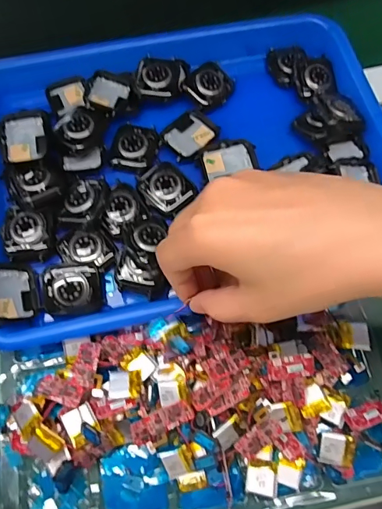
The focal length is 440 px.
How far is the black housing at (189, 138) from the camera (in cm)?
36.0
